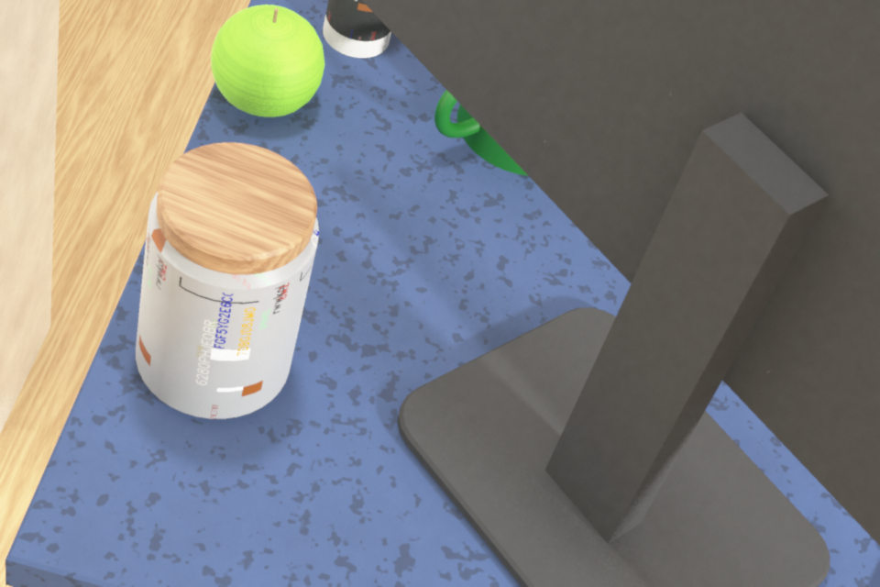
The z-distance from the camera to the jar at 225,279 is seventy-eight centimetres.
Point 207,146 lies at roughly eighty-one centimetres from the camera.
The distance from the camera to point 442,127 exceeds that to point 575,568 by sixteen centimetres.
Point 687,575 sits eighty-six centimetres from the camera.
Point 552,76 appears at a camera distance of seventy-nine centimetres.
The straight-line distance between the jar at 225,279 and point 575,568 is twenty-five centimetres.
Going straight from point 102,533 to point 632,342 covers twenty-nine centimetres.
